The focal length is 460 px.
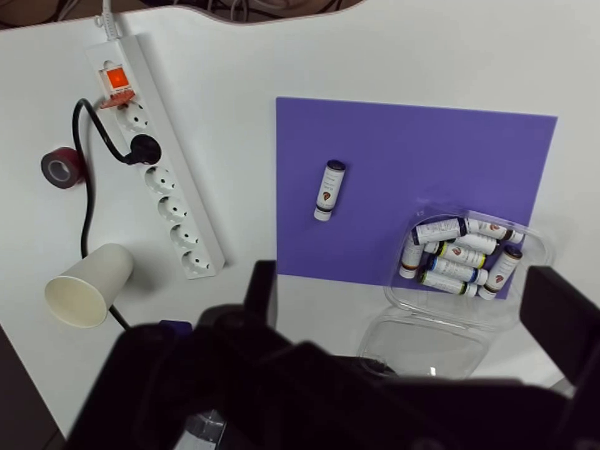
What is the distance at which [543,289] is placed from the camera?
14.2 centimetres

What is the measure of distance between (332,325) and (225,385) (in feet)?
1.99

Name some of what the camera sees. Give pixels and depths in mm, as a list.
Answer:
- purple sheet [365,144]: 562 mm
- small bottle [330,192]: 577 mm
- plastic container [545,246]: 584 mm

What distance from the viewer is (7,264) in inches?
29.89

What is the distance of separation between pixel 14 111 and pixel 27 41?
0.326 feet

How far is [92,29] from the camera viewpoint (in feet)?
1.81

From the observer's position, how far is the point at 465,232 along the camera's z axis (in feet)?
1.79

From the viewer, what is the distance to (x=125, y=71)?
0.54 meters

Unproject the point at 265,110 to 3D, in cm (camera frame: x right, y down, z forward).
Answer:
(-4.1, -14.0, 56.6)

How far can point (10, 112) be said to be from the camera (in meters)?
0.63

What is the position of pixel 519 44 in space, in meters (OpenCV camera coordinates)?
(0.236, -0.194, 0.484)

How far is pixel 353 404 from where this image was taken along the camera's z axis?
8.1cm

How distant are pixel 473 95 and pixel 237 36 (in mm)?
279

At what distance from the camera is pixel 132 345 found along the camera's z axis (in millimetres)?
104

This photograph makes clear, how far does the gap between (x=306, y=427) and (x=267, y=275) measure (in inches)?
2.55

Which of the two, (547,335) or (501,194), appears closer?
(547,335)

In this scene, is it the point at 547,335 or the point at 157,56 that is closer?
the point at 547,335

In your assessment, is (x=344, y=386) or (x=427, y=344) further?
(x=427, y=344)
